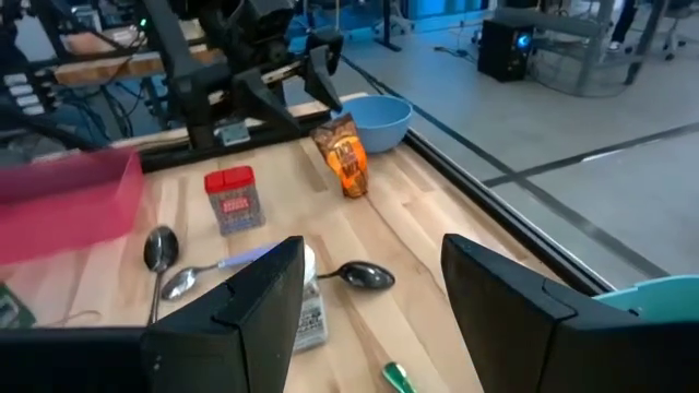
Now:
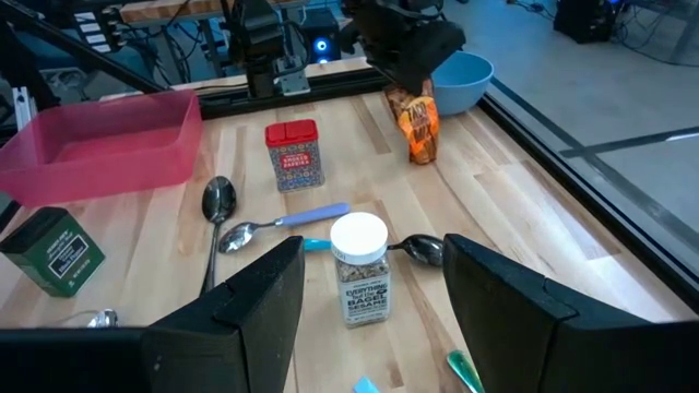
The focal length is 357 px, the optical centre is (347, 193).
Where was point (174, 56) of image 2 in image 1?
[114, 113]
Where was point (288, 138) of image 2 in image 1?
[227, 184]
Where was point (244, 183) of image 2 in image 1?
[186, 231]
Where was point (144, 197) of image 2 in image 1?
[81, 254]
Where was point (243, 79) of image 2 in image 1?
[183, 132]
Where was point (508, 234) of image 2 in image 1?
[433, 252]
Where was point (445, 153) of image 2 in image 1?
[375, 186]
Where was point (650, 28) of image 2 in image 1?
[555, 67]
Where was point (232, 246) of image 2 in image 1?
[175, 291]
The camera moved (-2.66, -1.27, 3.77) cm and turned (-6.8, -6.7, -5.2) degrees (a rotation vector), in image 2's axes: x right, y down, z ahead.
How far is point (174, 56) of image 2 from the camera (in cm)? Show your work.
Match in image 1: (114, 113)
Lens distortion: small
Without the rotation = (114, 113) rotated by (6.8, 6.7, 5.2) degrees = (172, 55)
Shift in x = 172 - 174 = -2 px, too small to triangulate
Depth by eye: about 163.0 cm
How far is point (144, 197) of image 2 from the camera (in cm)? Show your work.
Match in image 1: (81, 254)
Lens distortion: small
Without the rotation = (81, 254) rotated by (6.8, 6.7, 5.2) degrees = (141, 188)
Shift in y = 188 - 197 = -9 px, too small to triangulate
Depth by eye: about 49.8 cm
